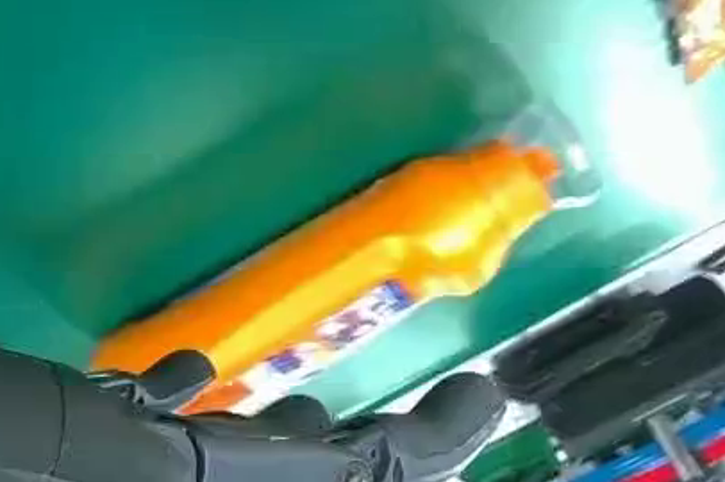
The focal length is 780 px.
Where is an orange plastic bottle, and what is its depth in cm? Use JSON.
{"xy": [411, 241], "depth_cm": 38.6}
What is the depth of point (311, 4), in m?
0.299
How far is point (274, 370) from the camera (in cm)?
41.2
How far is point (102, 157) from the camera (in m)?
0.326
